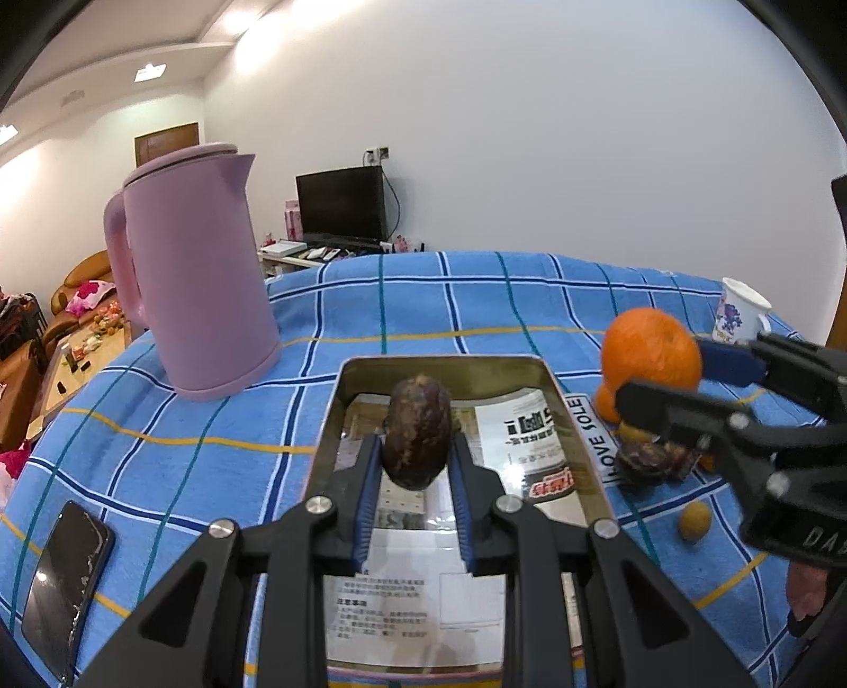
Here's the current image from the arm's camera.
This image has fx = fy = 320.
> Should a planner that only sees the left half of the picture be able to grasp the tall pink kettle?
Yes
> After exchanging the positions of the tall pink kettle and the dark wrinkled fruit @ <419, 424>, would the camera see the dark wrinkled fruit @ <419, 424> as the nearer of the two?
No
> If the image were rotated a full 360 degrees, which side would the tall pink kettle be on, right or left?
Left
